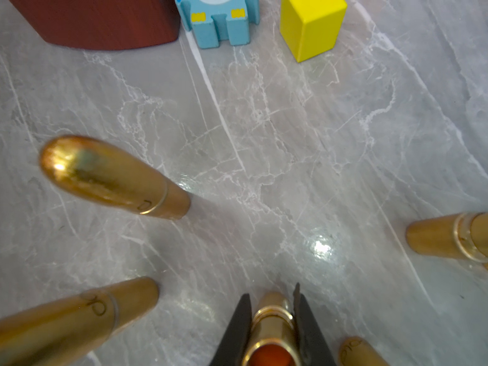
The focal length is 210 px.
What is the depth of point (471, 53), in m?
0.15
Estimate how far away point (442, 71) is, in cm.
15.0
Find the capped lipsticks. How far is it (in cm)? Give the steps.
Position in the image: (69, 323)
Opposite edges: (57, 300), (76, 359)
Span in the image = √((76 − 57)² + (359 − 300)²) = 62 px
Real span ≈ 1.8 cm
Distance from the camera = focal length × real span ÷ span in the image = 210 × 1.8 ÷ 62 = 6.1 cm
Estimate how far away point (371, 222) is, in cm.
12.4
